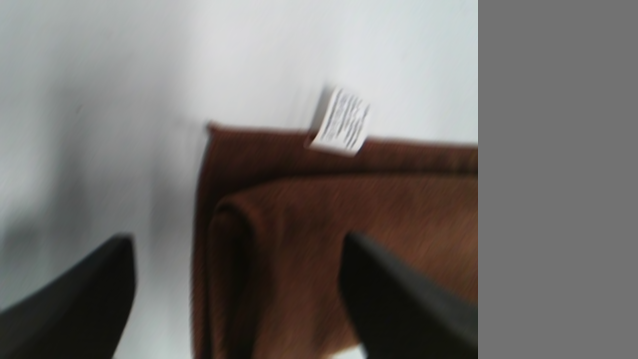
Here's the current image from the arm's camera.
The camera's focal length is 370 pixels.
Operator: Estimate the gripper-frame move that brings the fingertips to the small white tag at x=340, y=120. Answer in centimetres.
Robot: 5.3 centimeters to the right, then 2.7 centimeters up, then 7.7 centimeters forward
